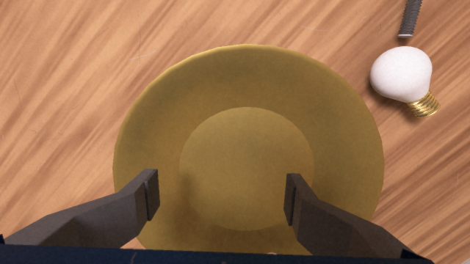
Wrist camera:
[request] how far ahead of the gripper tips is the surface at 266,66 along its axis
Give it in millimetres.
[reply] The fingertips would draw even with the surface at 266,66 after a forward move of 24 millimetres.
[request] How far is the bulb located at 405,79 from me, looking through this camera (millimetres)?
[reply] The distance from the camera to the bulb located at 405,79 is 122 millimetres.
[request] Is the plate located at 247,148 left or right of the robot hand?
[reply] In this image, the plate located at 247,148 sits on the gripper's right.
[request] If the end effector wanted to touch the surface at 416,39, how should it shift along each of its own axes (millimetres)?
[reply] To land the fingertips on the surface at 416,39, translate the gripper 121 millimetres right, 83 millimetres up and 43 millimetres forward.
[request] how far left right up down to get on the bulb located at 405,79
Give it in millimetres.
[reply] To aim the arm at the bulb located at 405,79, jog it 99 millimetres right and 59 millimetres up.
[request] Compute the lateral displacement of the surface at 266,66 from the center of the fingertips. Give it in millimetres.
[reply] Measured sideways from the fingers, the position of the surface at 266,66 is 25 millimetres right.
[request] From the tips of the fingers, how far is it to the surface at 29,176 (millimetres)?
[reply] The surface at 29,176 lies roughly 156 millimetres from the fingertips.
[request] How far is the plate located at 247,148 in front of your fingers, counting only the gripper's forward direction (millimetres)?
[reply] Measured along the approach axis, the fingertips are short of the plate located at 247,148 by 38 millimetres.
